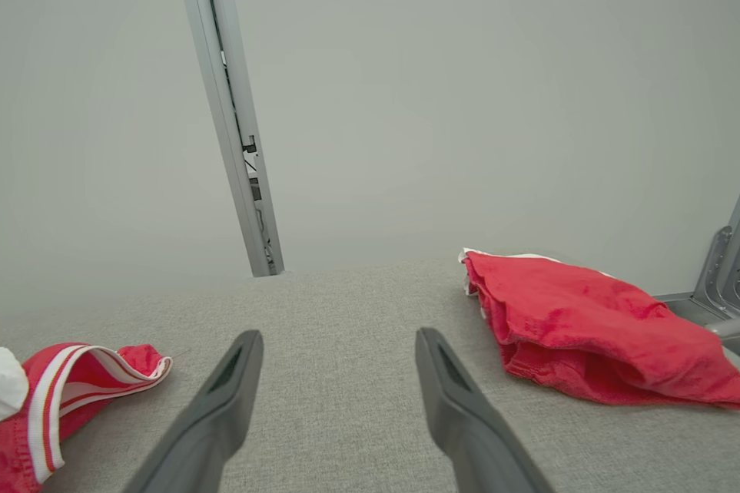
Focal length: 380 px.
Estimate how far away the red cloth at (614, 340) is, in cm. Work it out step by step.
True size ~ 15.3 cm
Edges: (482, 309), (738, 370)
Apparent size = sqrt((738 - 482)**2 + (370 - 309)**2) = 263 px
Distance from the camera = focal length * true size / apparent size = 380 * 15.3 / 263 = 22.1 cm
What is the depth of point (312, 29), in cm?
58.9
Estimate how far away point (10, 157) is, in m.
0.630
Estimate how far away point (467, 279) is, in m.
0.366
